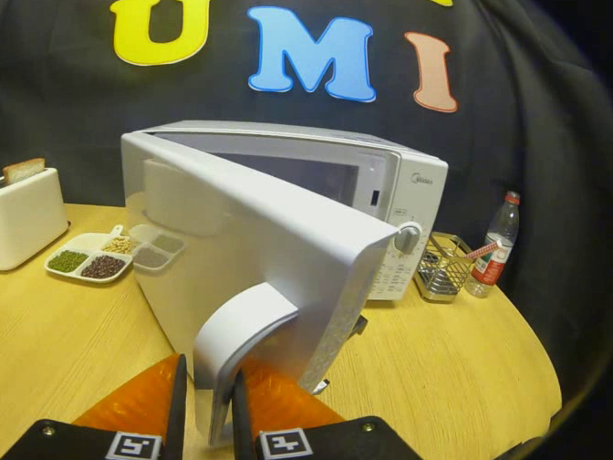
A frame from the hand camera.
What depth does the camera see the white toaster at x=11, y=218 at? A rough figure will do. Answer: 12 inches.
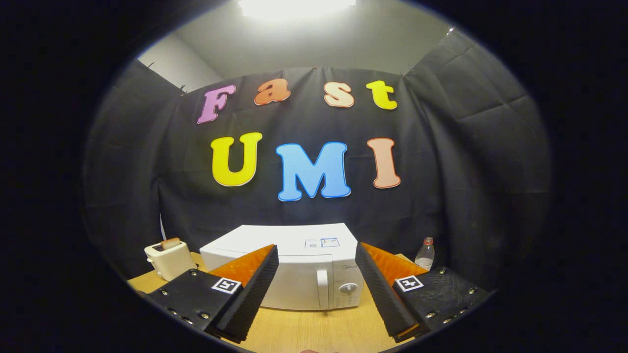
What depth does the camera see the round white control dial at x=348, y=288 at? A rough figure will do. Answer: 11 inches.
